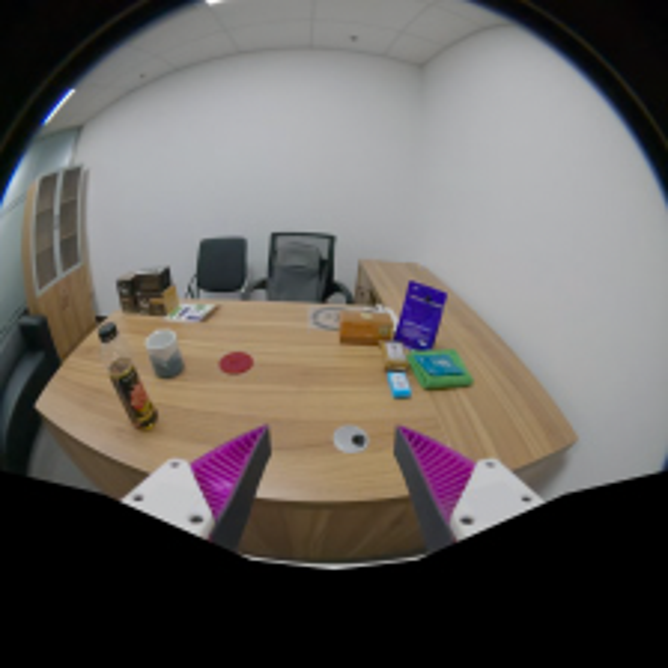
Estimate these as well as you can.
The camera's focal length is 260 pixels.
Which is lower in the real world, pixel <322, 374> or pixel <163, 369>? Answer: pixel <322, 374>
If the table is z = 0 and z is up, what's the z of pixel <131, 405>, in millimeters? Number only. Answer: 71
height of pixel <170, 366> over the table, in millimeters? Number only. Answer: 32
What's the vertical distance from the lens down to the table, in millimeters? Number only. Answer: 413
